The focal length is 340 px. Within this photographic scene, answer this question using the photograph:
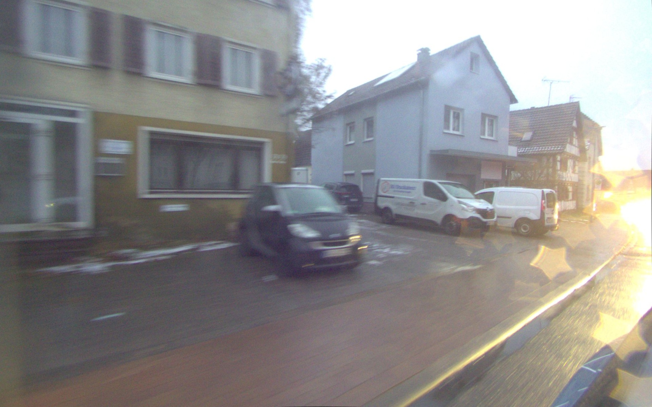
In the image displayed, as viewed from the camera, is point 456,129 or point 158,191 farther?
point 456,129

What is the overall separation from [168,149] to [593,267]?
10106 millimetres

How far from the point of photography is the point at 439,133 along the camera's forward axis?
15831 millimetres

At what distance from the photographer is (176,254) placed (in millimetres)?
6699

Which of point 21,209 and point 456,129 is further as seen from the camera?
point 456,129

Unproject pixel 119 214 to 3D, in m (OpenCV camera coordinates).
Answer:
(-4.60, 0.32, 7.66)

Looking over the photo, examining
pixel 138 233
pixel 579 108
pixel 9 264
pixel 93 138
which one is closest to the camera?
pixel 9 264

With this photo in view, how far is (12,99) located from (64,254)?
10.3 ft

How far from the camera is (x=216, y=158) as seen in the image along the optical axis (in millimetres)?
9135

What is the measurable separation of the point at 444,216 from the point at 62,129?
11.7m

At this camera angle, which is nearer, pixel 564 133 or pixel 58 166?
pixel 58 166

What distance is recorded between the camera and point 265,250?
20.8ft

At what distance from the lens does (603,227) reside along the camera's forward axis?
1757 centimetres

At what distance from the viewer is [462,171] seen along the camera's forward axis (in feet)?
55.1

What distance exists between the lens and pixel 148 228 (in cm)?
796

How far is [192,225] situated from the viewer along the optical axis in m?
8.50

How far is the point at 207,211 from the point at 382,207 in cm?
809

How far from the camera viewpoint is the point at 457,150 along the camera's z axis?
49.1 ft

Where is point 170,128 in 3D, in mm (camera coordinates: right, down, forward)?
(-3652, -1657, 8126)

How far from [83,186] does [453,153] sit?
14.9m

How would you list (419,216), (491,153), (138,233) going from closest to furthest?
(138,233) → (419,216) → (491,153)

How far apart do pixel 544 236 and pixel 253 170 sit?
10585mm

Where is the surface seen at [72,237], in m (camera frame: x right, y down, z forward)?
(-4.39, 0.65, 5.94)
